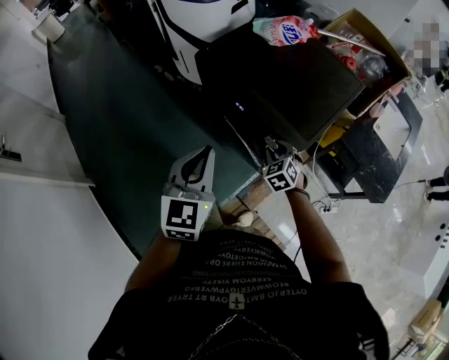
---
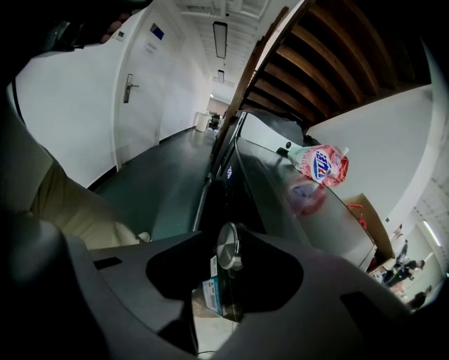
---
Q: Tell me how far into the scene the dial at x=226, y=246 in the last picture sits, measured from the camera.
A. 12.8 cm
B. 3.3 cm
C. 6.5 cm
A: A
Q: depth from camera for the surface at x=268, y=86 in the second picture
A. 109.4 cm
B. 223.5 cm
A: A
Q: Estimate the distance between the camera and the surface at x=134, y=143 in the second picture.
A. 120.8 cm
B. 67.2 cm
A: A
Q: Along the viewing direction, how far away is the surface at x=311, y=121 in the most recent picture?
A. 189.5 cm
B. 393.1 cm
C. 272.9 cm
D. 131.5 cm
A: D
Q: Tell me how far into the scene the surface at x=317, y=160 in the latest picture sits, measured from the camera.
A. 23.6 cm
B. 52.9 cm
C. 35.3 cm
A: C
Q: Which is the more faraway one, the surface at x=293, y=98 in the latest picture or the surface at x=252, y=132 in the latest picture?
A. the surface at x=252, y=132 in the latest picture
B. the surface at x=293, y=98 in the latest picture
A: B
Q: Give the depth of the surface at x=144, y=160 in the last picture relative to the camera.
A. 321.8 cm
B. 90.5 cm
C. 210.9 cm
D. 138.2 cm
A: D
